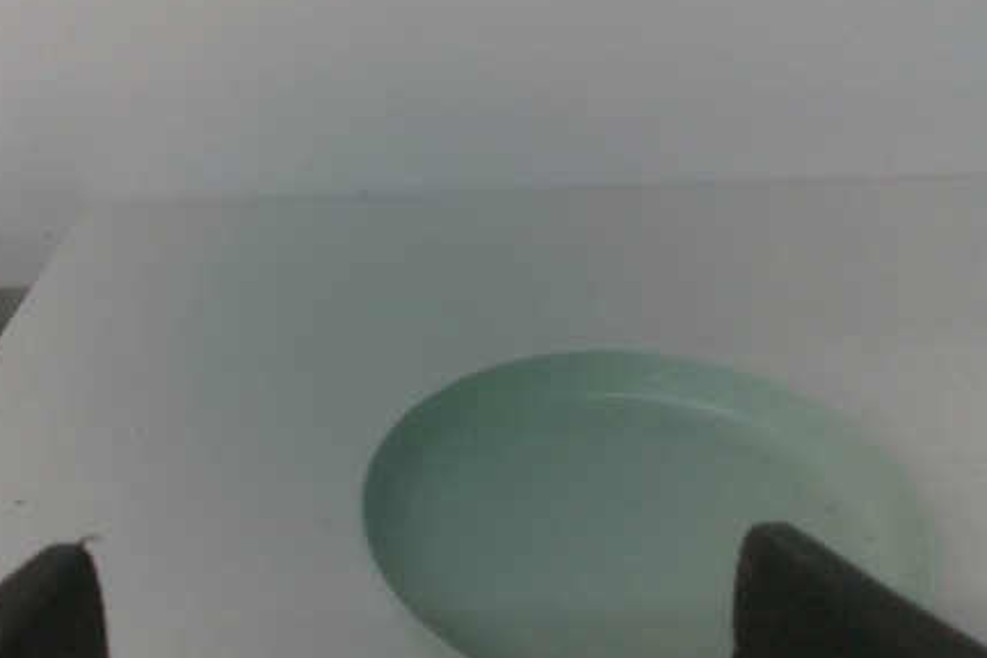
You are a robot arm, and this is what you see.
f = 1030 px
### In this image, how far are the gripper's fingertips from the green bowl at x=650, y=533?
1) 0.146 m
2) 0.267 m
2

